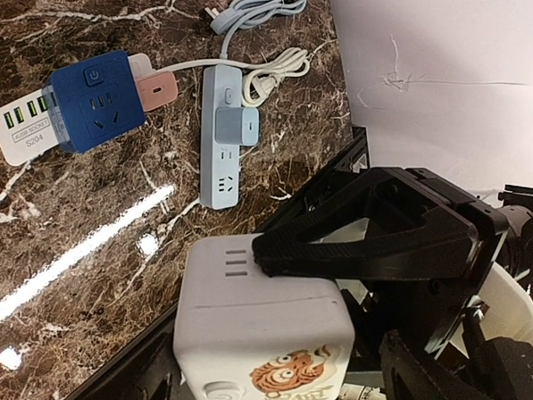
Is it true that the blue cube socket is anywhere but the right half of the image?

yes

From the camera's view, which side of the gripper is the blue cube socket on, right or left?

left

From the camera's view, which way should the gripper move to get away from the white power strip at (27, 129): left or right?

right

